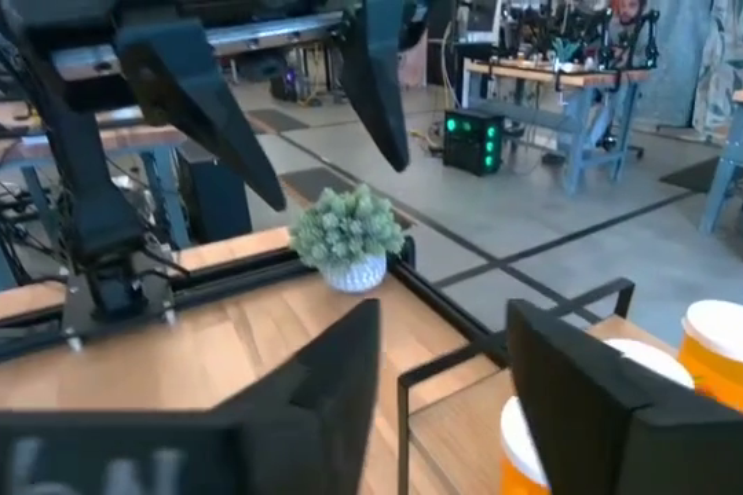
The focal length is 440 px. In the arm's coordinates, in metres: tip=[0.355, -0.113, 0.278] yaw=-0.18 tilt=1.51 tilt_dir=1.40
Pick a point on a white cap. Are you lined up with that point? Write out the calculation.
White cap: at (731, 327)
Spot straight below the gripper: below the picture
Gap right in the picture ≈ 0.158 m
Gap up in the picture ≈ 0.104 m
Picture right, in the arm's axes = (cos(yaw), sin(yaw)) = (cos(-0.18), sin(-0.18)) = (0.984, -0.179)
Picture up, in the arm's axes = (-sin(yaw), cos(yaw)) = (0.179, 0.984)
Move = gap right · picture right + gap up · picture up = 0.158 · (0.984, -0.179) + 0.104 · (0.179, 0.984) = (0.174, 0.074) m
New position = tip + move = (0.355, -0.113) + (0.174, 0.074) = (0.529, -0.039) m
Length of the move = √(0.174² + 0.074²) = 0.189 m
Lined up (within 0.02 m)? 0.189 ≥ 0.02, so no
